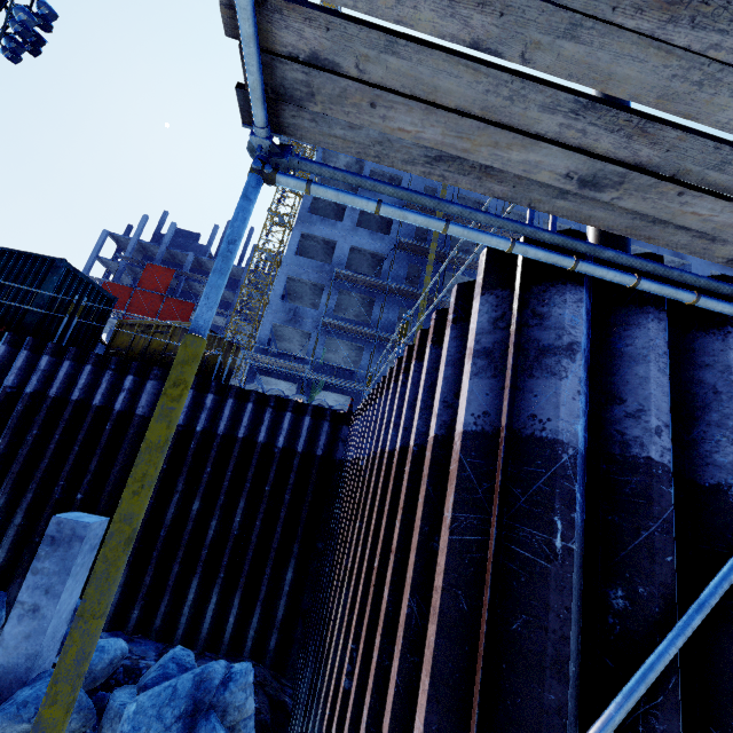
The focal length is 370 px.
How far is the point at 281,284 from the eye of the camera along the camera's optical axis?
27422 millimetres

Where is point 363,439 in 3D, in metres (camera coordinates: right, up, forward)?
(-0.05, -1.27, 6.39)

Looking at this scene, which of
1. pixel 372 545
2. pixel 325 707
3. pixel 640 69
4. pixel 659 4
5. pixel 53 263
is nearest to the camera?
pixel 659 4

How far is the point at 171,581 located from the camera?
8102mm

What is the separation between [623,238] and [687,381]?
1.56 meters

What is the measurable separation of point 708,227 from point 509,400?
1182 millimetres

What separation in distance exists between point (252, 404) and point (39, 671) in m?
5.69

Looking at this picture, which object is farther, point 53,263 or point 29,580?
point 53,263

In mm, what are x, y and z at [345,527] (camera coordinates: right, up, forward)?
(-345, -2619, 5965)

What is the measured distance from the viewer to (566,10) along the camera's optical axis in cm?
109

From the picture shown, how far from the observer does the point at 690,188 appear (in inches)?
60.2

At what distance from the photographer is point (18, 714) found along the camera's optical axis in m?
4.62

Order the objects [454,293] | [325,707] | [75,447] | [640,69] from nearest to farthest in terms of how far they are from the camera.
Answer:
[640,69], [454,293], [325,707], [75,447]

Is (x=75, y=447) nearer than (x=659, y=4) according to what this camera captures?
No

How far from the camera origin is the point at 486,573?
1.72 meters

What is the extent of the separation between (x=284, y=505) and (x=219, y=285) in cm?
829

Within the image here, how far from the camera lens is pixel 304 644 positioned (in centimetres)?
759

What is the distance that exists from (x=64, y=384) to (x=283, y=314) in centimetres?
1847

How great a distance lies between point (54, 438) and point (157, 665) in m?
5.61

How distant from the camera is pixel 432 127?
1.51 m

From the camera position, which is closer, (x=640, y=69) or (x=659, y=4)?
(x=659, y=4)

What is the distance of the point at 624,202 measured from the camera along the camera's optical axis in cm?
165

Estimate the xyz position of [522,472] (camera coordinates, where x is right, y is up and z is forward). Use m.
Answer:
(0.76, -0.52, 1.78)
